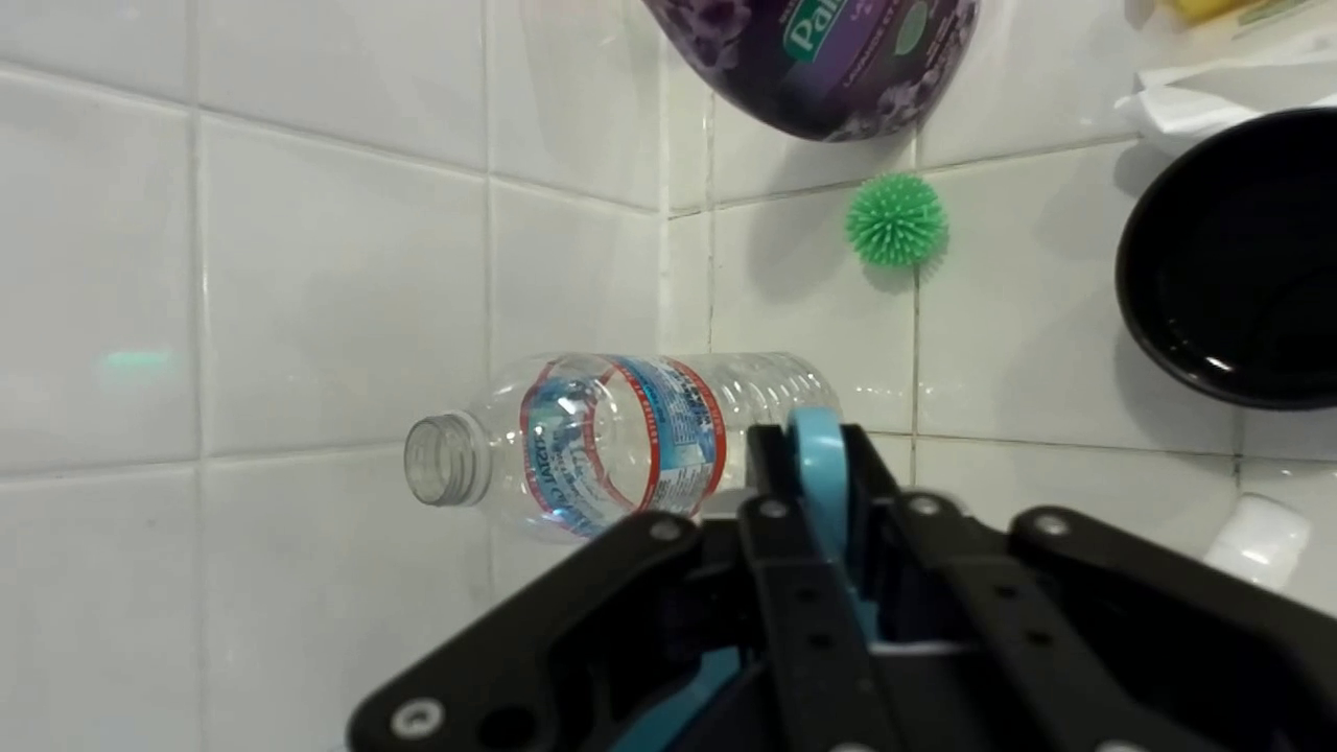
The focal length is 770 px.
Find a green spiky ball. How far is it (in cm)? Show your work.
Position in the image: (897, 220)
Edge pixels: (845, 222), (947, 222)
Size in pixels = 947 - 845 = 102 px
Physical size ~ 4.0 cm
Depth = focal length * physical size / size in pixels = 770 * 4.0 / 102 = 30.2 cm
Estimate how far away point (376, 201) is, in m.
0.295
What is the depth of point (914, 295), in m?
0.329
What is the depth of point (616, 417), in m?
0.241
